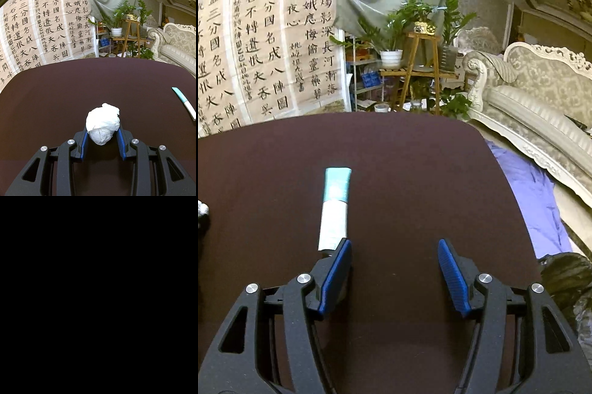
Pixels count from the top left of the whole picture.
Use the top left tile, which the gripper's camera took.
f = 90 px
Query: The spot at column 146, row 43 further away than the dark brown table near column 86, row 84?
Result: yes
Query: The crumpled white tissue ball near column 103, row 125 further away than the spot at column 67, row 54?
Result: no
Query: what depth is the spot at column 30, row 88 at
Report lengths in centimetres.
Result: The depth is 20.0 centimetres.
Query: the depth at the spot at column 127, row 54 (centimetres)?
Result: I'd estimate 128.7 centimetres.
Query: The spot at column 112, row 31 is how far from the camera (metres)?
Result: Approximately 0.992 metres.
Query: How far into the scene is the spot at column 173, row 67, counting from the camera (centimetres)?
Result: About 23.7 centimetres from the camera.
